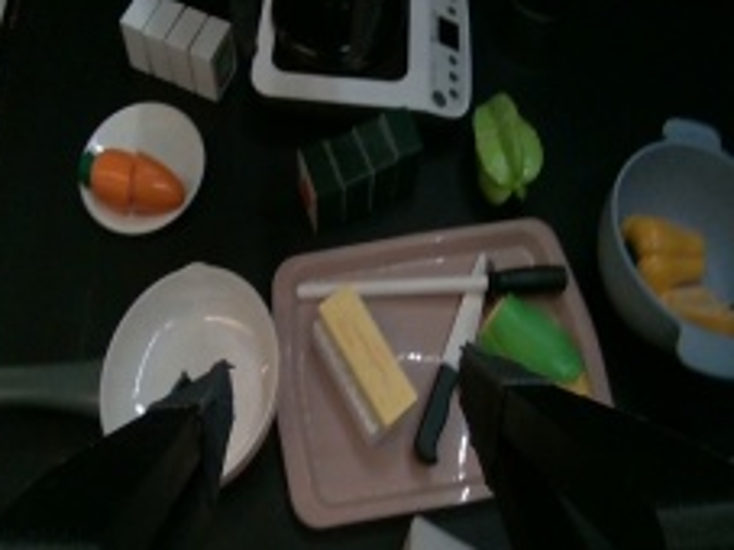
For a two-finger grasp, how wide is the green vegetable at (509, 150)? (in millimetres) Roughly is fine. 48 mm
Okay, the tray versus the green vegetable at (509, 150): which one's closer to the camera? The tray
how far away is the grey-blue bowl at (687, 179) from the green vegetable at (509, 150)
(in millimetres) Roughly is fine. 129 mm
